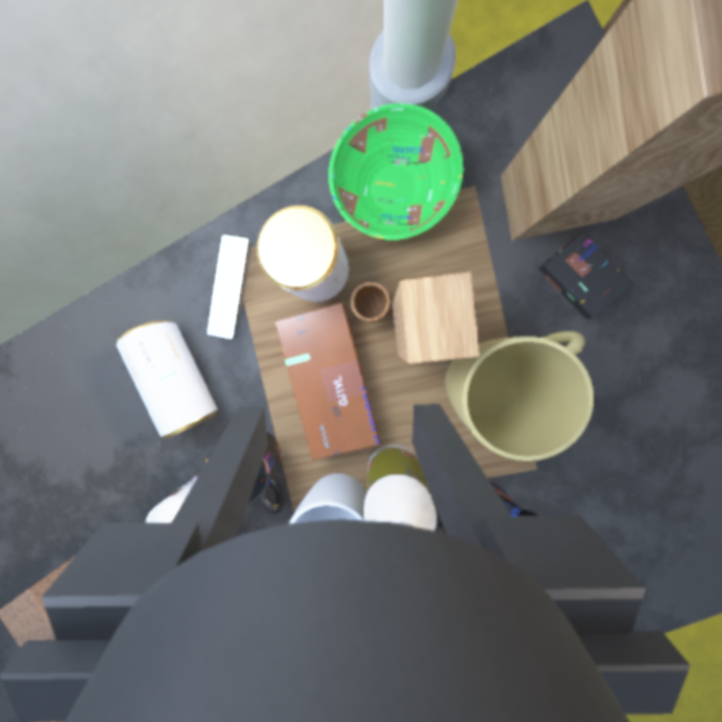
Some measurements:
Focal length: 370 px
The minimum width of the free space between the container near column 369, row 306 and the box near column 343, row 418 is 1.0 cm.
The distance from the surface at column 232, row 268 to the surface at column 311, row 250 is 14.3 cm.
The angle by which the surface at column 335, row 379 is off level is 0 deg.
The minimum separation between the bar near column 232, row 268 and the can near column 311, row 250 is 4.6 cm.
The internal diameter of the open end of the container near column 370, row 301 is 3.4 cm.
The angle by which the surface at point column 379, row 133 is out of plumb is 44 deg.
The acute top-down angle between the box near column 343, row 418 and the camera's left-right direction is 75 deg.
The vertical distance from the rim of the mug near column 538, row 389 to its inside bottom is 11.8 cm.
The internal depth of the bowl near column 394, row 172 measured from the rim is 4.1 cm.
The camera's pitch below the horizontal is 86 deg.
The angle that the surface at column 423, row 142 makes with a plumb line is 45 deg.
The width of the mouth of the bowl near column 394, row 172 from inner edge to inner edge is 12.7 cm.
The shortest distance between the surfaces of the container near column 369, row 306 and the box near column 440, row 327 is 0.6 cm.
